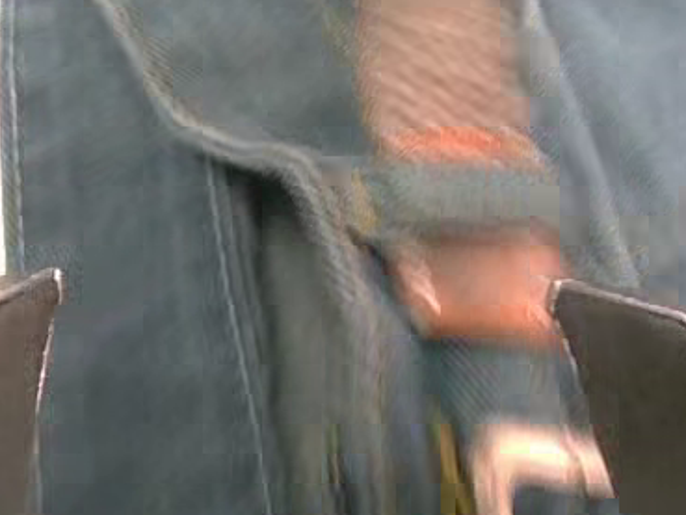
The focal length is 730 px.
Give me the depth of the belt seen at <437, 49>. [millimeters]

Its depth is about 155 millimeters.

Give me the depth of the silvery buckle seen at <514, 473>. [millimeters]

Its depth is about 122 millimeters.

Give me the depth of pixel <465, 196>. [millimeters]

Its depth is about 141 millimeters.

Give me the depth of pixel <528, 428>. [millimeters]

Its depth is about 124 millimeters.

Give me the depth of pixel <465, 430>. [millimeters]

Its depth is about 126 millimeters.

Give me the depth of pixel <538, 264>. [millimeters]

Its depth is about 139 millimeters.

